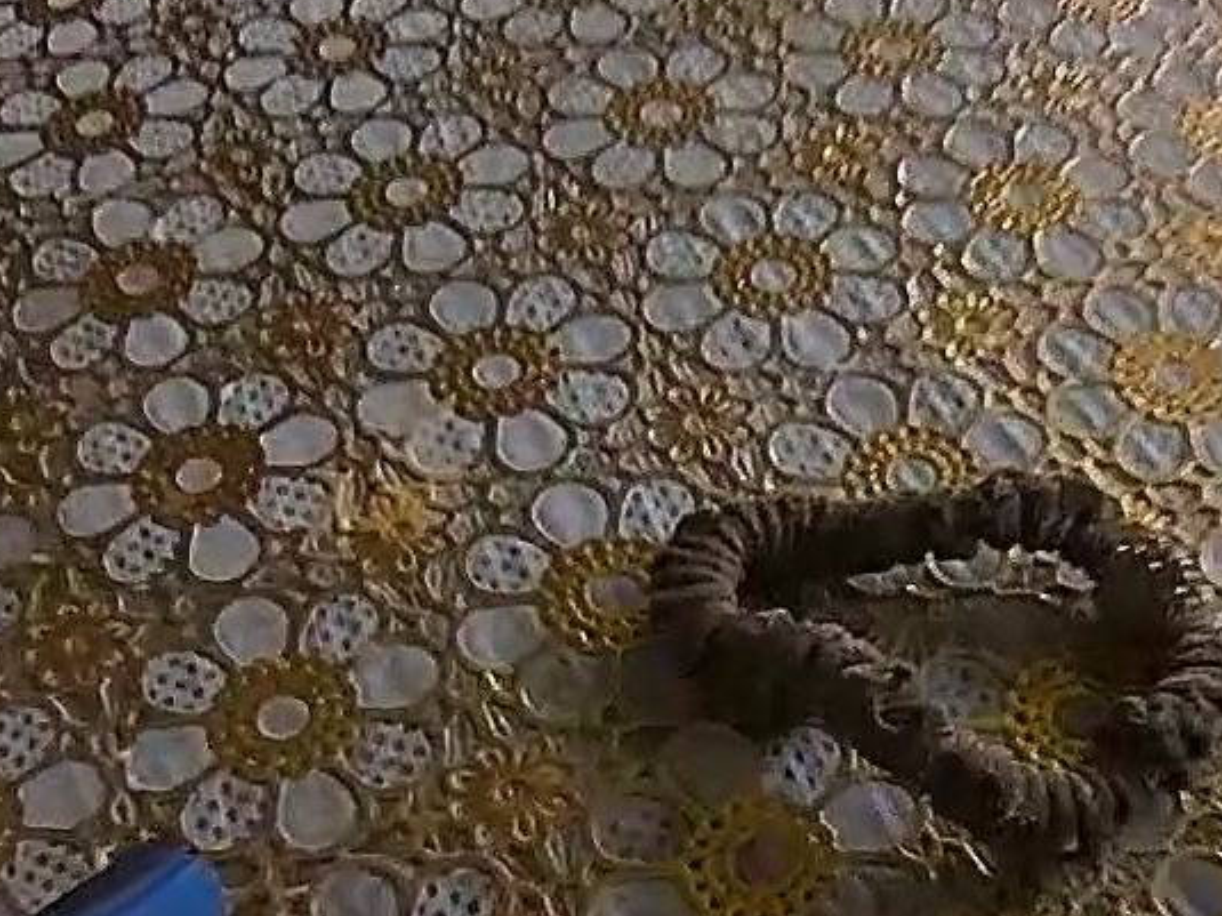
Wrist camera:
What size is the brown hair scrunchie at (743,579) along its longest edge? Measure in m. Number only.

0.076

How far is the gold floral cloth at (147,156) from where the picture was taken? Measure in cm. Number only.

29.5

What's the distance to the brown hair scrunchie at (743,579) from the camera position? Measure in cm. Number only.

23.4

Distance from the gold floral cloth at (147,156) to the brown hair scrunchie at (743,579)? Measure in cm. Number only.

14.4

